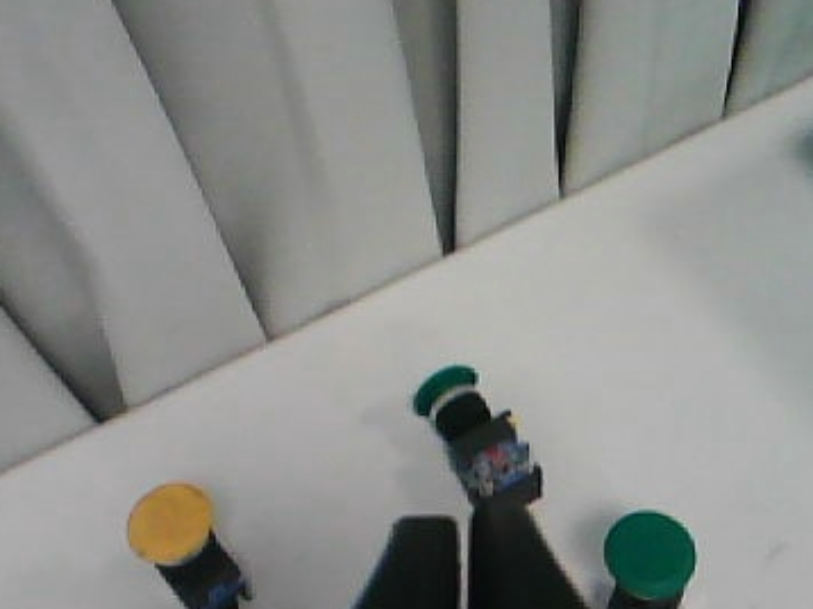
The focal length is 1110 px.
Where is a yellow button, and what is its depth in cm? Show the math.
Pixel: (171, 521)
Endpoints: (128, 523), (212, 523)
Size in pixels = 212 - 128 = 84 px
True size ≈ 3.7 cm
Depth = focal length * true size / size in pixels = 1110 * 3.7 / 84 = 48.9 cm
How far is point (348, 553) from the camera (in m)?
0.558
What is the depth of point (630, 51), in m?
0.616
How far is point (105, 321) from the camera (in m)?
0.560
